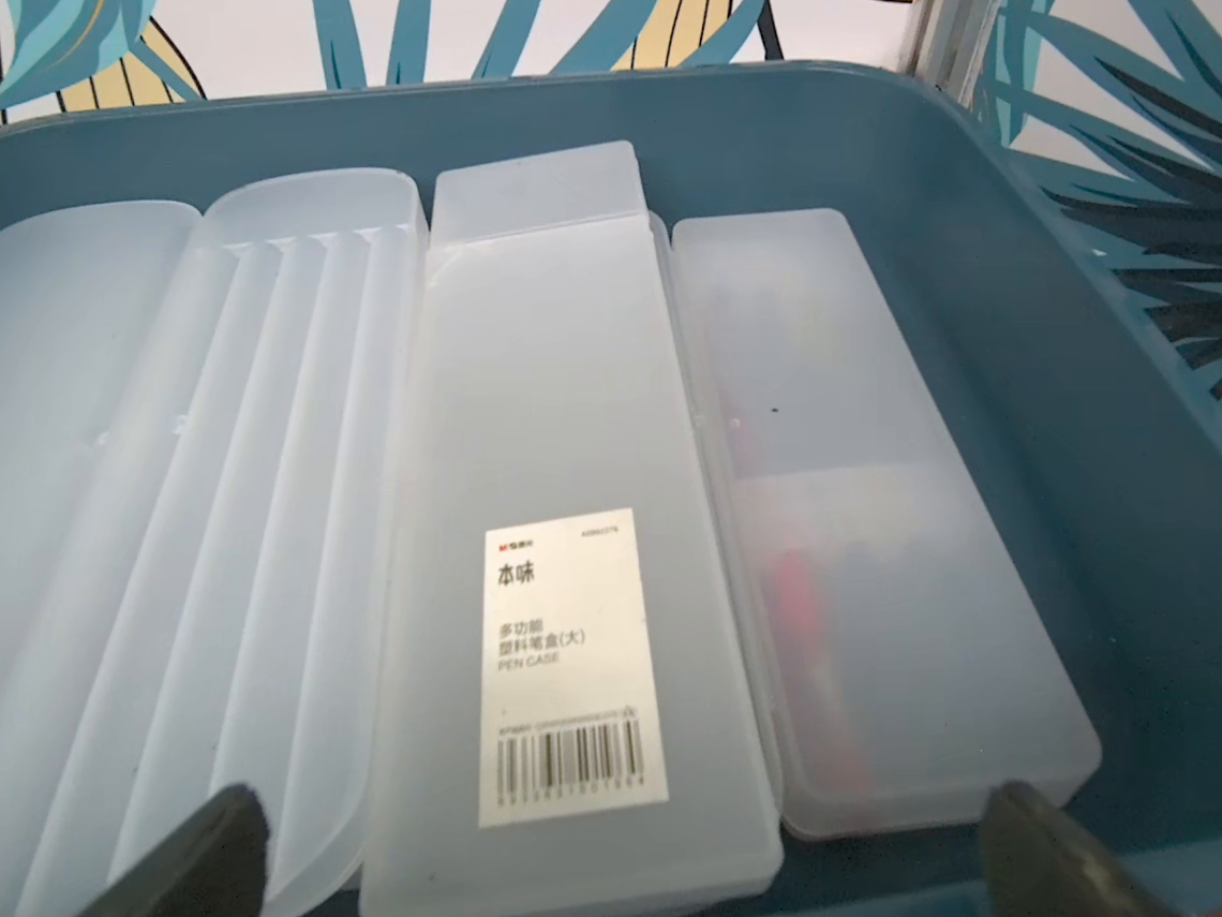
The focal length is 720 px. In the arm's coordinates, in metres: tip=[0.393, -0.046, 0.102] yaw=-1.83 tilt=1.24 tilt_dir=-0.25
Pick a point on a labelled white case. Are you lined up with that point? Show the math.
Labelled white case: at (552, 497)
Where the gripper would land if it went straight down: (624, 883)
Gap right in the picture ≈ -0.017 m
Gap up in the picture ≈ 0.072 m
Picture right, in the arm's axes = (cos(yaw), sin(yaw)) = (cos(-1.83), sin(-1.83)) = (-0.256, -0.967)
Picture up, in the arm's axes = (-sin(yaw), cos(yaw)) = (0.967, -0.256)
Move = gap right × picture right + gap up × picture up = -0.017 × (-0.256, -0.967) + 0.072 × (0.967, -0.256) = (0.074, -0.002) m
Goal = tip + move = (0.393, -0.046) + (0.074, -0.002) = (0.467, -0.048) m
Distance to move = √(0.074² + (-0.002)²) = 0.074 m
Lined up (within 0.02 m)? 0.074 ≥ 0.02, so no
